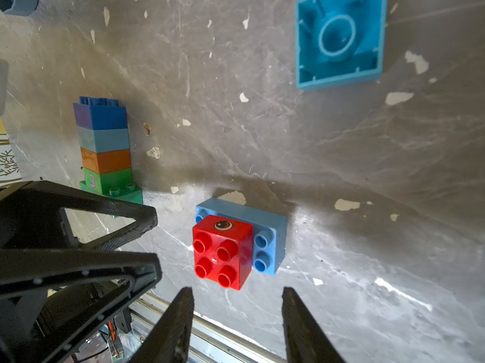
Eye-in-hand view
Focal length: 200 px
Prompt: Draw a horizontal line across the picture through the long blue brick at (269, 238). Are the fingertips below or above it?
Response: In the picture, the fingertips are below the long blue brick at (269, 238).

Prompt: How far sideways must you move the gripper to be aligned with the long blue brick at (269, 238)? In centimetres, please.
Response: Lining my fingers up with the long blue brick at (269, 238) takes a sideways move of 2.1 centimeters to the right.

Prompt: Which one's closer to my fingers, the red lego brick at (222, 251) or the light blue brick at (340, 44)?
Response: Out of the red lego brick at (222, 251) and the light blue brick at (340, 44), the TCP is closer to the red lego brick.

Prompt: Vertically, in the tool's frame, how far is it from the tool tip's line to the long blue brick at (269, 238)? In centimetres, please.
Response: To line the gripper up with the long blue brick at (269, 238) in its own frame, it must move 0.6 centimeters up.

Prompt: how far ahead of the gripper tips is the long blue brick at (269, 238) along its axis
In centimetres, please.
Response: To be level with the long blue brick at (269, 238), the gripper must still advance 3.2 centimeters.

